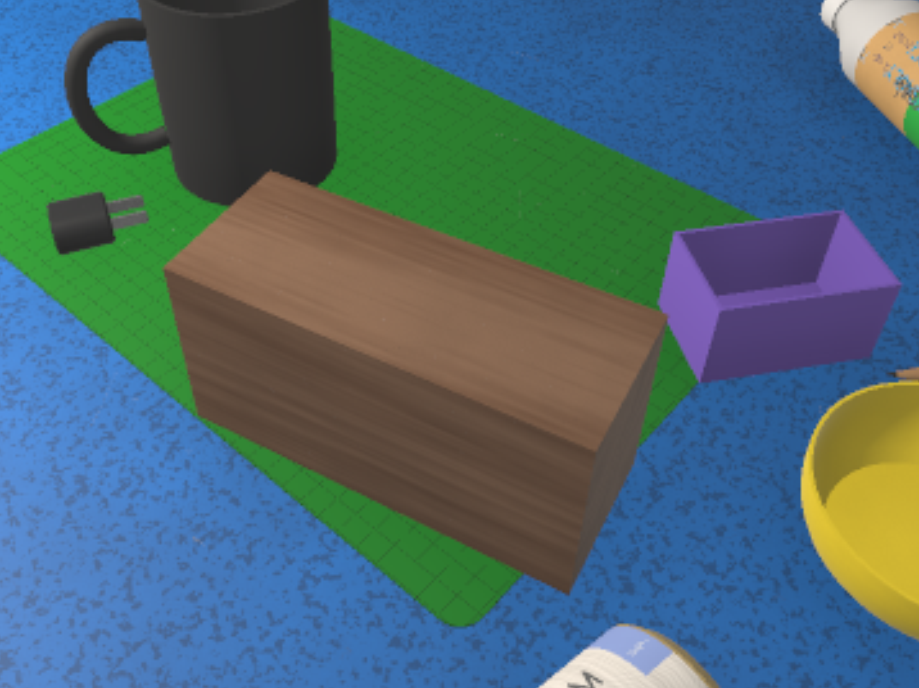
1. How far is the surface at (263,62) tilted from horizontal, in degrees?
90
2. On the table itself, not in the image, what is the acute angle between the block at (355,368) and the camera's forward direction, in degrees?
64
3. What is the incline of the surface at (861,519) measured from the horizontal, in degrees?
0
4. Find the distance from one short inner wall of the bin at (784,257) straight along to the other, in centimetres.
7
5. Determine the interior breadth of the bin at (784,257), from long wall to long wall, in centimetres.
4
